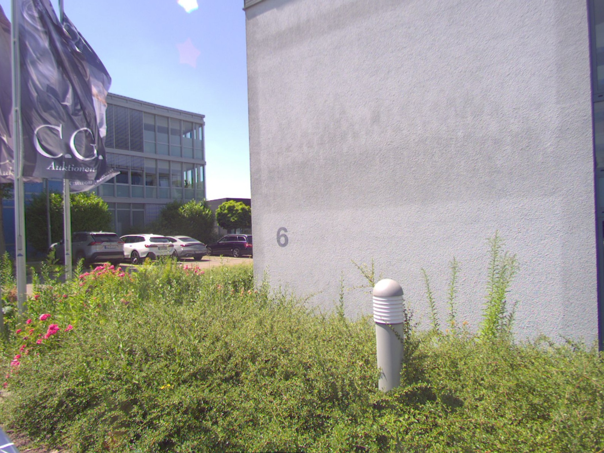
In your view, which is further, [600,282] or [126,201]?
[126,201]

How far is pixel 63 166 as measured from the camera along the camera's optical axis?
5.48 metres

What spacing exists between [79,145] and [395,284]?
548 centimetres

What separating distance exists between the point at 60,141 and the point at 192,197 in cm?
2801

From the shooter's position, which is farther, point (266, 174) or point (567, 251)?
point (266, 174)

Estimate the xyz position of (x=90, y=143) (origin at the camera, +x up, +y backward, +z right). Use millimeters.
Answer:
(1224, -5462, -3202)

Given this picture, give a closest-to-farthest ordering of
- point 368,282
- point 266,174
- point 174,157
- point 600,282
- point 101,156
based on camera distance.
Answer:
point 600,282
point 101,156
point 368,282
point 266,174
point 174,157

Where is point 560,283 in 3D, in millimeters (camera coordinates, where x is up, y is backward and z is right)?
(-727, -5245, 3388)

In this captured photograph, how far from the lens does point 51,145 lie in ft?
17.6

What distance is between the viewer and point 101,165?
5.60m

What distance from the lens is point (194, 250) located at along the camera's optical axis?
20492 millimetres

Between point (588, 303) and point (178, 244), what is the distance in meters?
18.8

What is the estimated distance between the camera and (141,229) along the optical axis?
26534 mm

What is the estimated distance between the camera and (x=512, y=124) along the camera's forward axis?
18.0ft

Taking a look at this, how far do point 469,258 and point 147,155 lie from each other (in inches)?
1123

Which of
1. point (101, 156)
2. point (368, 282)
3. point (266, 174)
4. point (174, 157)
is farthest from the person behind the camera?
point (174, 157)

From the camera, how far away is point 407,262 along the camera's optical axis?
6.32m

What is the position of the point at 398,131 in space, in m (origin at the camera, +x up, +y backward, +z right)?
(1.53, -6.36, 1.58)

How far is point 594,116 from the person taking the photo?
16.5 feet

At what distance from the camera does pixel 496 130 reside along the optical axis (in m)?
5.62

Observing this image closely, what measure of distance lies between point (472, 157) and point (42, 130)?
6360 mm

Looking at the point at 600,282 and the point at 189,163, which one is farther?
the point at 189,163

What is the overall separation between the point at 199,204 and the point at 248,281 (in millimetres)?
23535
